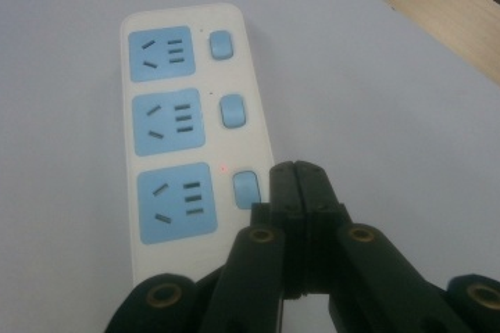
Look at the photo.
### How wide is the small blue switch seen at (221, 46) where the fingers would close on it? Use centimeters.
1.2

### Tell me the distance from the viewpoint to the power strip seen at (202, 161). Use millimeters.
146

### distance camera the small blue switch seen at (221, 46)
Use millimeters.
166

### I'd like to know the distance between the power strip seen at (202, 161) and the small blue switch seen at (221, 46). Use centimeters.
6.7

